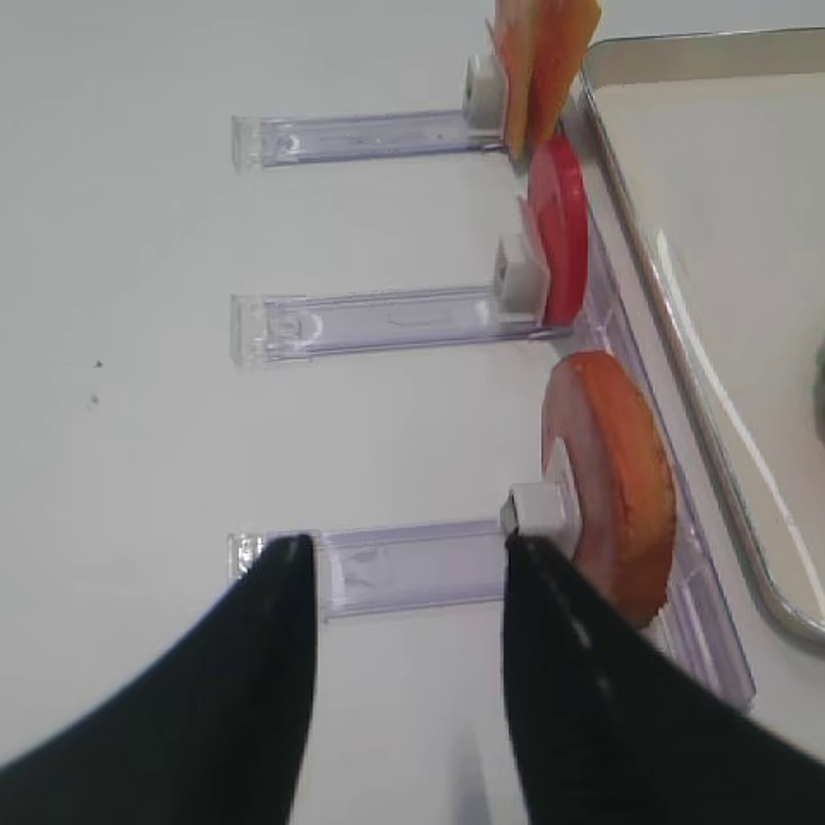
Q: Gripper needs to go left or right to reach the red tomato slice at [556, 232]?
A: Right!
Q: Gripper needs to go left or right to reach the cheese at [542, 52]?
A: Right!
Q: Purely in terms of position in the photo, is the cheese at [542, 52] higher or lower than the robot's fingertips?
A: In the photo, the cheese at [542, 52] appears higher than the robot's fingertips.
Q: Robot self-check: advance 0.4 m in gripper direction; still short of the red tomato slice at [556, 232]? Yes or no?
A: No.
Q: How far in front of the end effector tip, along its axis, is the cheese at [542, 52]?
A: Something like 356 mm.
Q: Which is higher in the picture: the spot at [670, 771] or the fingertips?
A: In the picture, the fingertips appear higher than the spot at [670, 771].
